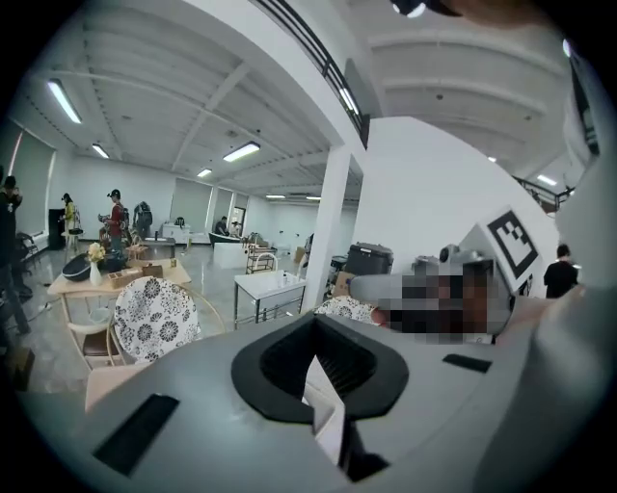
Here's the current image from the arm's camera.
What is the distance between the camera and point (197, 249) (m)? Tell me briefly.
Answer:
It's 4.63 metres away.
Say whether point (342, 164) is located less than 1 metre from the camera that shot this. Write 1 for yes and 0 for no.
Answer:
0
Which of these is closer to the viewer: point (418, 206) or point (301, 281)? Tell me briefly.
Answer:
It looks like point (301, 281) is nearer.
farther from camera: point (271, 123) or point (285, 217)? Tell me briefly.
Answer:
Point (285, 217) is further.
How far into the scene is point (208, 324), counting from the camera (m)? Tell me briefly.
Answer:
1.53 metres.
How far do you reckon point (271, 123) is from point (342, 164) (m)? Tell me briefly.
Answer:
About 1.25 metres, straight-line.
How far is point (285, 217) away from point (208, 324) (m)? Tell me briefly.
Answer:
4.84 metres or so.
